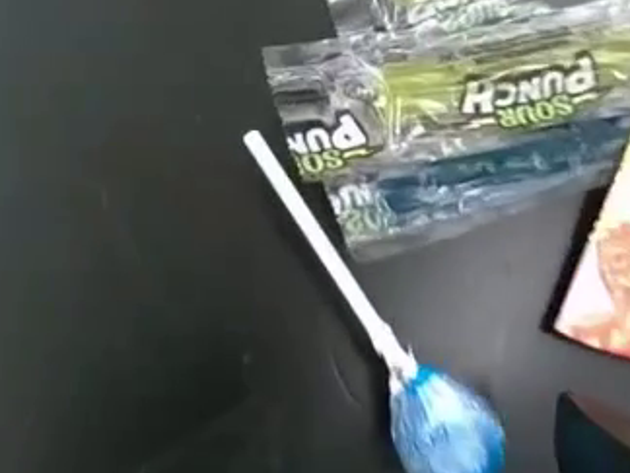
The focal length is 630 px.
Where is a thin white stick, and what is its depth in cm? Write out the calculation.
Location: (395, 355)
Edge pixels: (245, 135), (409, 376)
Size in the image = √((409 − 245)² + (376 − 135)²) = 292 px
Physical size ≈ 5.7 cm
Distance from the camera = focal length × physical size ÷ size in the image = 630 × 5.7 ÷ 292 = 12.3 cm
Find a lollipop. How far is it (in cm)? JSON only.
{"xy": [448, 429], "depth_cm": 11.1}
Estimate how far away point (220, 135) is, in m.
0.127
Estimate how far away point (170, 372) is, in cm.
12.2
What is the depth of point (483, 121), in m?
0.129
